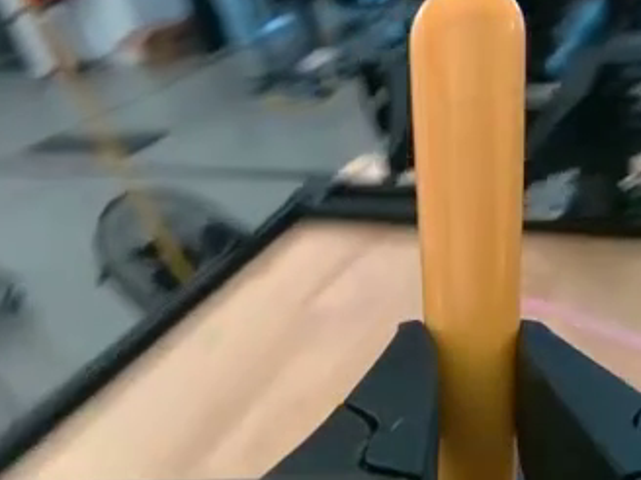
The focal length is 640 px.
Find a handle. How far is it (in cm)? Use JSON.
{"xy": [470, 22], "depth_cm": 8.7}
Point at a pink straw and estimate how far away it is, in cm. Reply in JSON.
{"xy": [608, 328], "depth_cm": 49.3}
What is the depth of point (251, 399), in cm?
51.7
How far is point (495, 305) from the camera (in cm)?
9.6
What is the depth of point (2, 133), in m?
4.961
